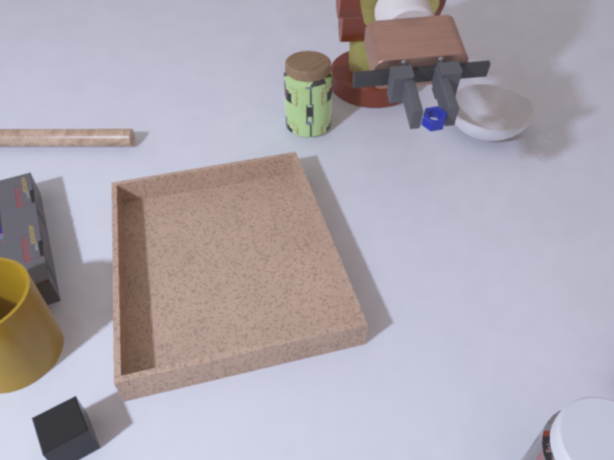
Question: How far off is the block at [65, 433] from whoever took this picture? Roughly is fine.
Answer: Maybe 42 centimeters.

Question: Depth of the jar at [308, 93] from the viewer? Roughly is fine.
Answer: Roughly 71 centimeters.

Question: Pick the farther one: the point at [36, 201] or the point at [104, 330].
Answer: My answer is the point at [36, 201].

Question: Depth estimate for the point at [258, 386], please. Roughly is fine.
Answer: About 49 centimeters from the camera.

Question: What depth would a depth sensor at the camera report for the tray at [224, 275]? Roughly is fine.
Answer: Roughly 58 centimeters.

